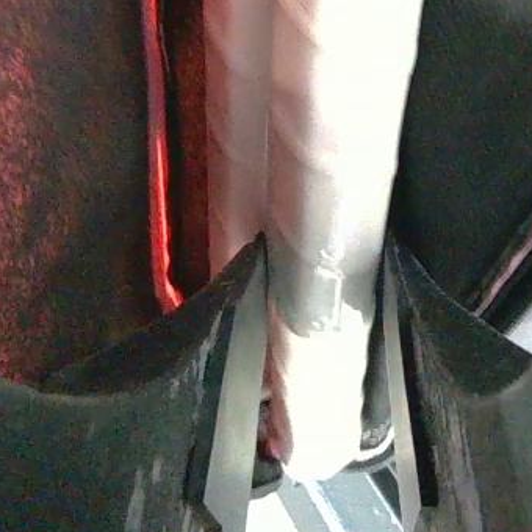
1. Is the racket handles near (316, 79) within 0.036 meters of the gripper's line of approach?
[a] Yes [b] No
b
